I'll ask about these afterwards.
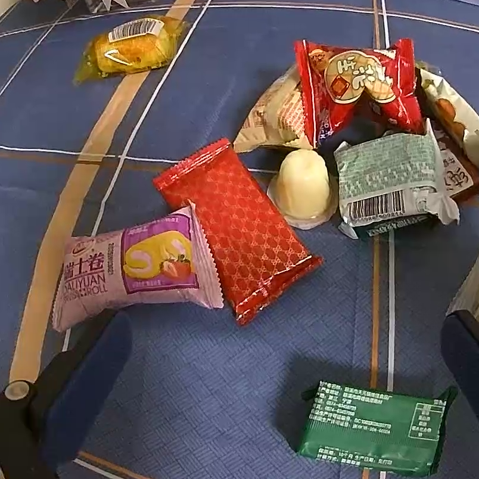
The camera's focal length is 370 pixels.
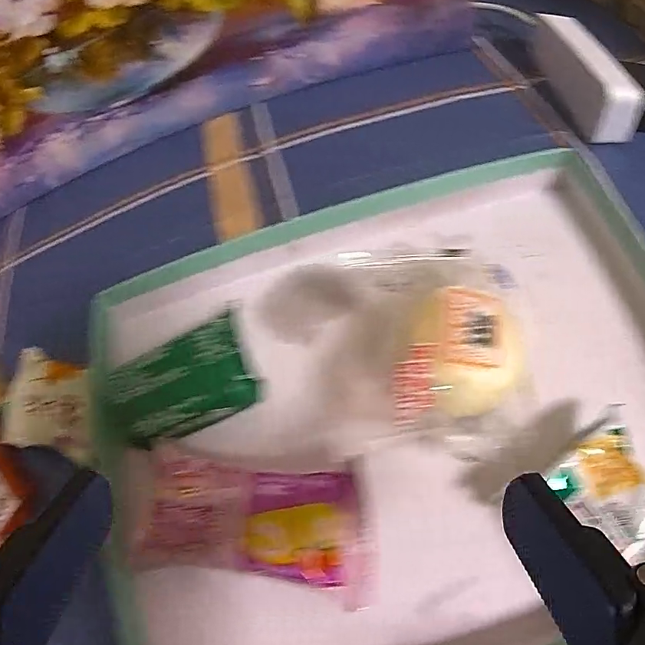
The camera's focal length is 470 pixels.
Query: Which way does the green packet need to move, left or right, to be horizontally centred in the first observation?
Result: left
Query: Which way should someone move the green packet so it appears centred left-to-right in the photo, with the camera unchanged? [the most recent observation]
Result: right
